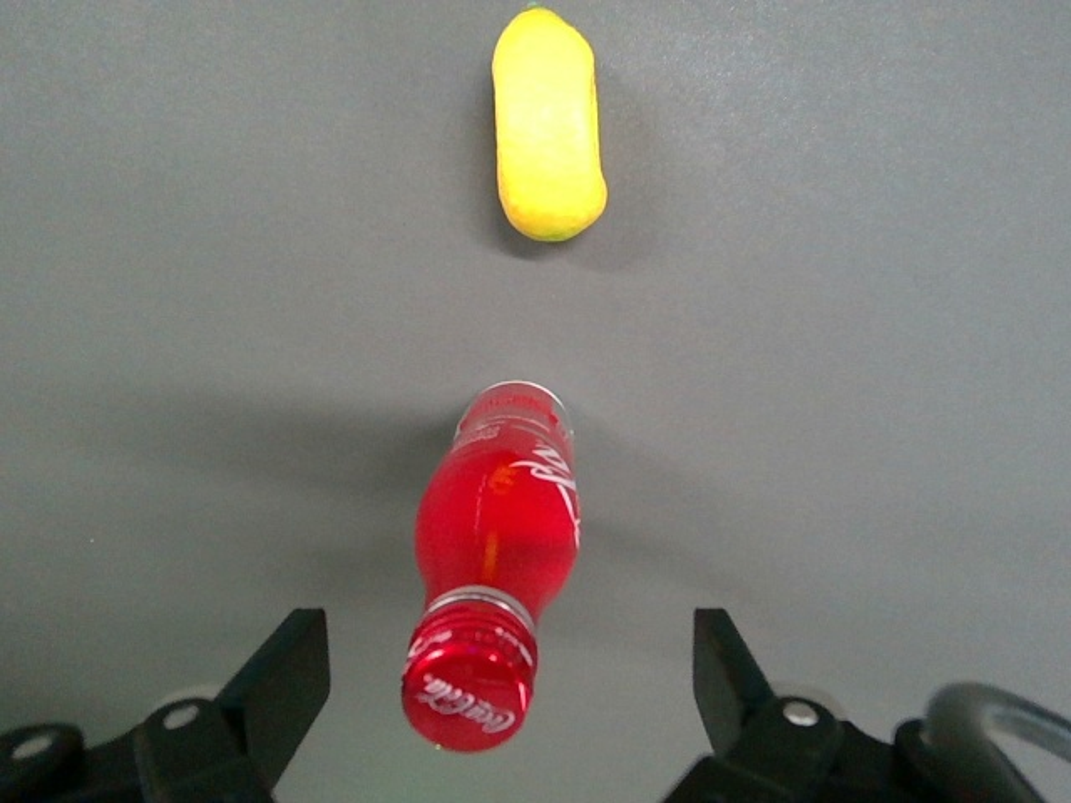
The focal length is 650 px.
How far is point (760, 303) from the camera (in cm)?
29.2
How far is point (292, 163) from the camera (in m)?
0.274
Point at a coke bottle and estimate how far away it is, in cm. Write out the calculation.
Position in the image: (499, 509)
Endpoints: (417, 559), (567, 573)
Span in the image = √((567 - 417)² + (573 - 559)²) = 151 px
Actual span ≈ 3.8 cm
Distance = focal length · actual span / span in the image = 650 · 3.8 / 151 = 16.4 cm
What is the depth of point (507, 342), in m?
0.294
